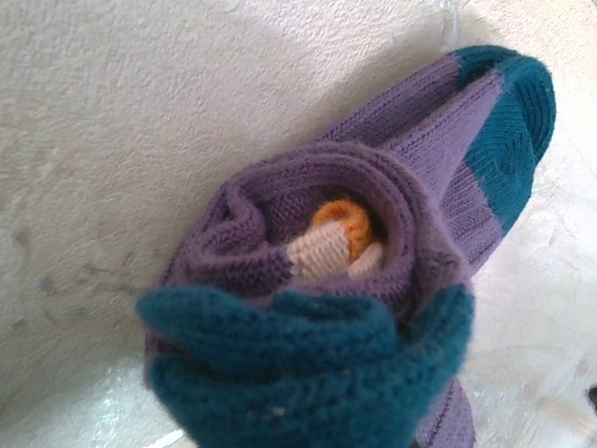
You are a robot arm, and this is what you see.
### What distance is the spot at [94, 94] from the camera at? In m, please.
Somewhere near 0.075 m.

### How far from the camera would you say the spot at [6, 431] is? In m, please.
About 0.083 m from the camera.

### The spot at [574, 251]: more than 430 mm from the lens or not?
no

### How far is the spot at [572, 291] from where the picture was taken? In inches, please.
Around 9.5 in.

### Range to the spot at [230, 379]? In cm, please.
Somewhere near 6.0 cm.

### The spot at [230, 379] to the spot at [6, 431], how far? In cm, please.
About 5.4 cm apart.

